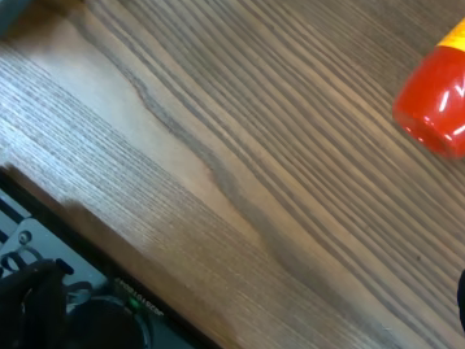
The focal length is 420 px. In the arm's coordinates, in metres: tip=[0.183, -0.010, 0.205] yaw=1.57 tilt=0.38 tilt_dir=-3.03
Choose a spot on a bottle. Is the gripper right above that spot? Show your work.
Bottle: at (456, 99)
Going straight down, the gripper lands at: (279, 156)
Offset right in the picture ≈ 0.106 m
Offset up in the picture ≈ 0.044 m
Picture right, in the arm's axes = (cos(yaw), sin(yaw)) = (cos(1.57), sin(1.57)) = (0.001, 1.000)
Picture up, in the arm's axes = (-sin(yaw), cos(yaw)) = (-1.000, 0.001)
Move = offset right * picture right + offset up * picture up = 0.106 * (0.001, 1.000) + 0.044 * (-1.000, 0.001) = (-0.044, 0.106) m
New position = tip + move = (0.183, -0.010) + (-0.044, 0.106) = (0.139, 0.096) m
Length of the move = sqrt((-0.044)^2 + 0.106^2) = 0.115 m
Lined up (within 0.02 m)? 0.115 >= 0.02, so no
